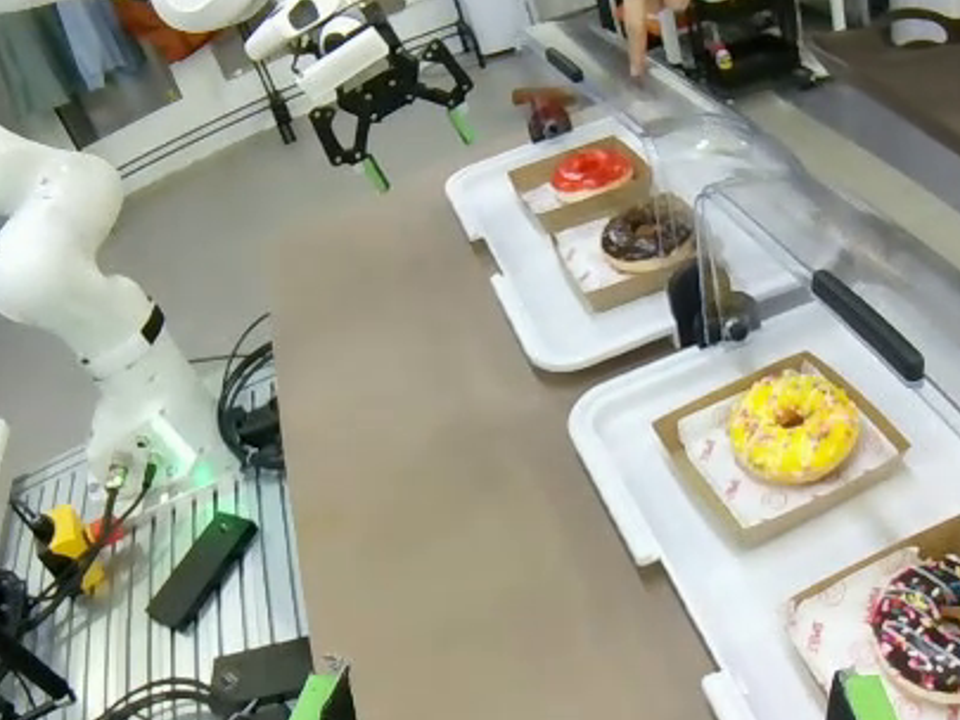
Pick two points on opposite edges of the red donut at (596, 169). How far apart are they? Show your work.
Real size ≈ 9.2 cm
Edges: (552, 184), (628, 159)
Size in the image = sqrt((628 - 552)^2 + (184 - 159)^2) = 80 px
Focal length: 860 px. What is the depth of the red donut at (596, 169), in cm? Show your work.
Depth = focal length * real size / size in the image = 860 * 9.2 / 80 = 98.9 cm
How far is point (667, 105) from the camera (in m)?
0.677
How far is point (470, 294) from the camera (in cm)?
87.7
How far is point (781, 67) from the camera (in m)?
3.061
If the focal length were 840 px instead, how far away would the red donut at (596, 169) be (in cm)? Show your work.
Depth = focal length * real size / size in the image = 840 * 9.2 / 80 = 96.6 cm
